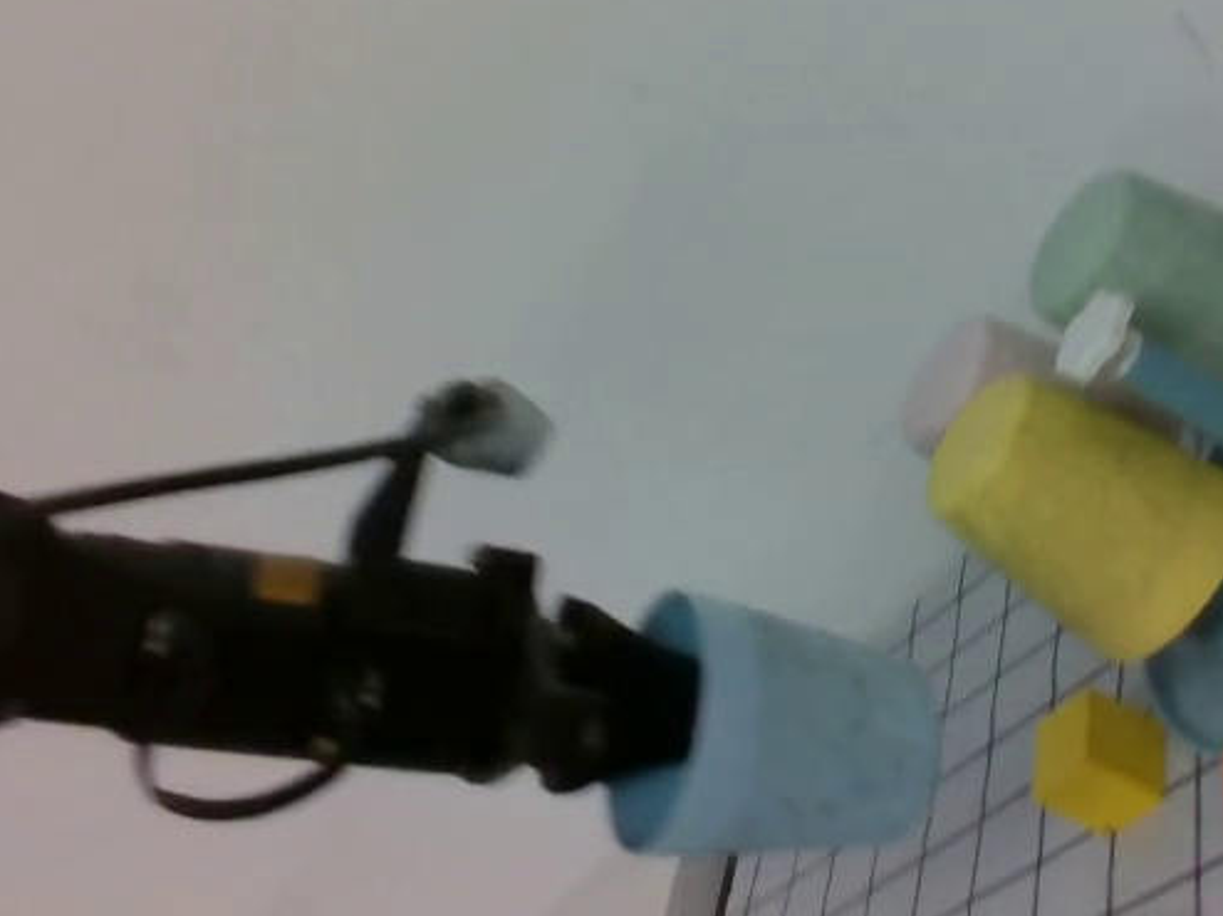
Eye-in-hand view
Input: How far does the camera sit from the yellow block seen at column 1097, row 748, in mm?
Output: 503 mm
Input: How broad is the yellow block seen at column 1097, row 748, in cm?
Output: 4.6 cm
